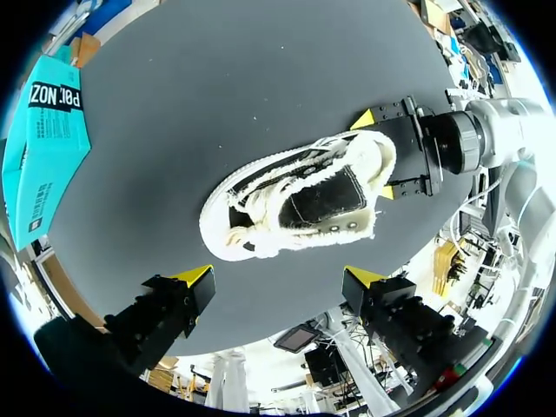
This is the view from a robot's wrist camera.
Input: Checking: how far is the spot at pixel (229,191) from the black tongue near (326,195)? Round it. Write numbers in words.
Output: Ten centimetres
Input: How far is the black tongue near (326,195) from me, looking through this camera? Round it. Write numbers in words.
Output: Sixteen centimetres
Input: Please compare the spot at pixel (348,155) and the spot at pixel (229,191) and say which is nearer to the camera.
Output: The spot at pixel (348,155)
Input: Can you tell how far the spot at pixel (359,227) is from the camera? Round it. Write numbers in words.
Output: Fifteen centimetres
Input: How much distance separates the camera from the spot at pixel (302,249)? Round it. Write numbers in words.
Output: Twenty-six centimetres
Input: Is the gap between the camera and the spot at pixel (131,227) smaller than 9 centimetres? Write 1 for yes and 0 for no.
Output: 0
Input: Give me the depth of the spot at pixel (284,156). Round it. Write numbers in words.
Output: Twenty centimetres
